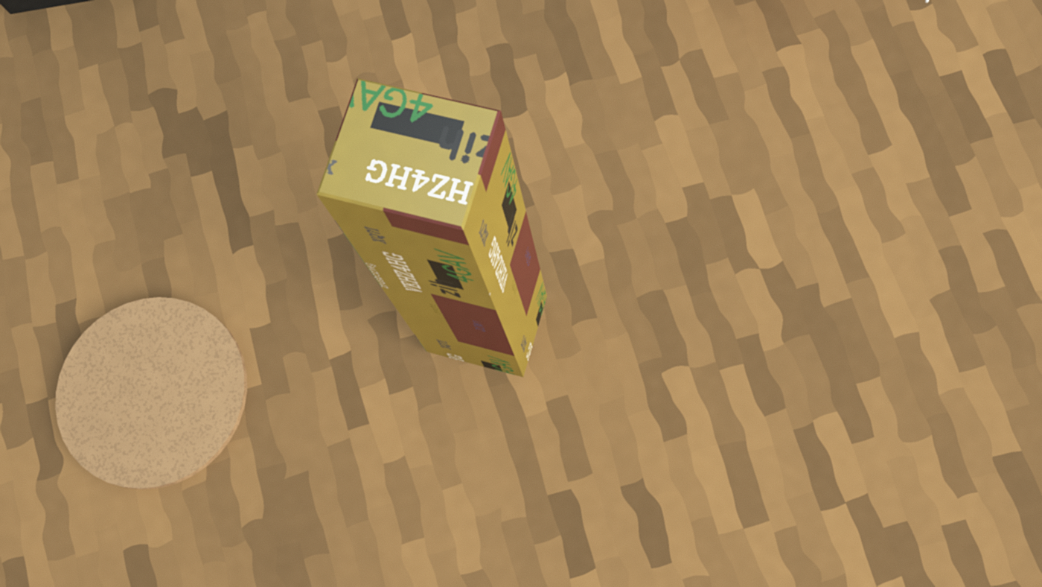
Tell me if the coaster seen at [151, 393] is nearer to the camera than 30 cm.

no

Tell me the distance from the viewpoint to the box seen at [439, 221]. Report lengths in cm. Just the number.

34

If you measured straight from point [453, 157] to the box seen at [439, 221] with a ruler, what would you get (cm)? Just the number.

2

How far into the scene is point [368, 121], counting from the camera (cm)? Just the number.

35

